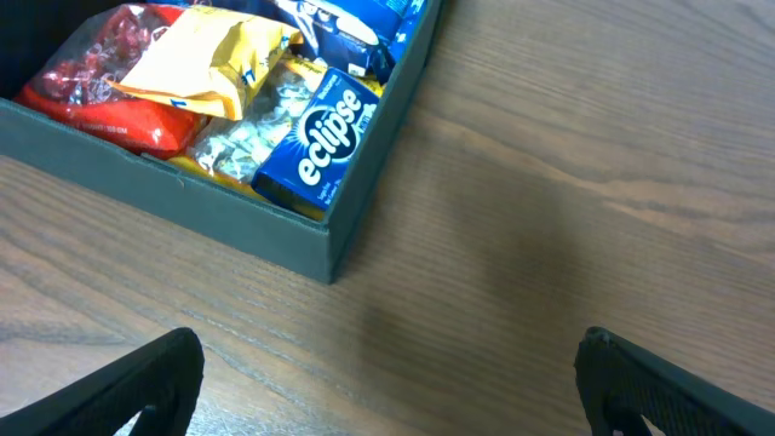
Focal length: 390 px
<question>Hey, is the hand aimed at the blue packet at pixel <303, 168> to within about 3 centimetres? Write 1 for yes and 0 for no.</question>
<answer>0</answer>
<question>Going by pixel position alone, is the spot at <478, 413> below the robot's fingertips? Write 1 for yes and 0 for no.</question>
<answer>1</answer>
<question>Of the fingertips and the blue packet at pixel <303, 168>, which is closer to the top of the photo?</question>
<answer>the blue packet at pixel <303, 168></answer>
